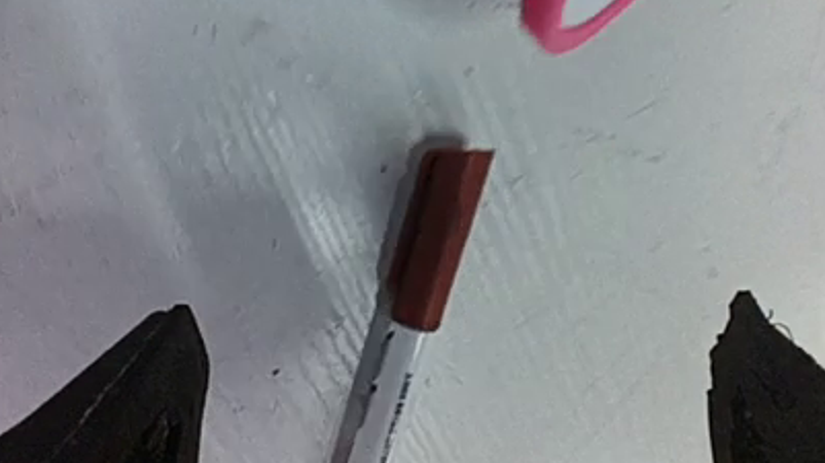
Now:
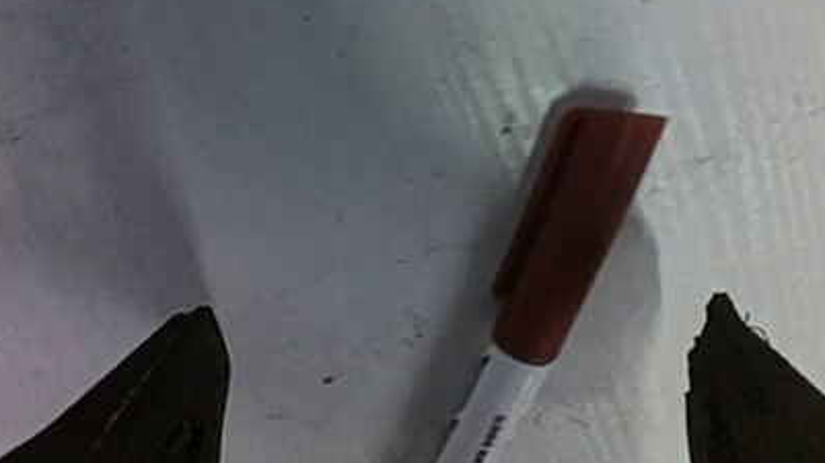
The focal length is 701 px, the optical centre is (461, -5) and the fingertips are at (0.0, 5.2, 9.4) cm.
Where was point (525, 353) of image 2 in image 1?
[419, 325]
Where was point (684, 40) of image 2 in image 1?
[497, 96]
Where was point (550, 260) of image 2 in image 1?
[425, 256]
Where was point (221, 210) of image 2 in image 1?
[186, 250]
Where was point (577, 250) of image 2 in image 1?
[444, 249]
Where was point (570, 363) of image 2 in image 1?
[445, 333]
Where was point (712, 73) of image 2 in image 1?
[518, 117]
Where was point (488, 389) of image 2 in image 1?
[396, 356]
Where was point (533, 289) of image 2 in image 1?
[417, 280]
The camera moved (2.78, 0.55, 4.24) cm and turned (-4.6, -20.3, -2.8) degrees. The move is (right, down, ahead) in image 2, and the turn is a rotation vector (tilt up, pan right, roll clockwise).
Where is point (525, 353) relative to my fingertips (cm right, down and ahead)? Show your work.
Same point in image 1: (419, 325)
Lens distortion: too large to triangulate
Depth ≈ 9.9 cm
Right of the camera ≈ 1.0 cm
Down from the camera ≈ 5.6 cm
Offset = (right, down, depth) − fingertips = (1.0, 5.6, 9.9) − (0.0, 5.2, 9.4) = (1.0, 0.4, 0.5) cm
Between the fingers? yes
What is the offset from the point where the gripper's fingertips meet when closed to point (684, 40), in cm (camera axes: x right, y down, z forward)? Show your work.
Same point in image 1: (497, 96)
Lens distortion: too large to triangulate
Depth ≈ 11.0 cm
Right of the camera = (x − centre x) × depth / focal length = (684 − 461) × 11.0 / 701 = 3.5 cm
Down from the camera = (y − centre y) × depth / focal length = (40 − (-5)) × 11.0 / 701 = 0.7 cm
Offset = (right, down, depth) − fingertips = (3.5, 0.7, 11.0) − (0.0, 5.2, 9.4) = (3.5, -4.5, 1.6) cm
Between the fingers? no
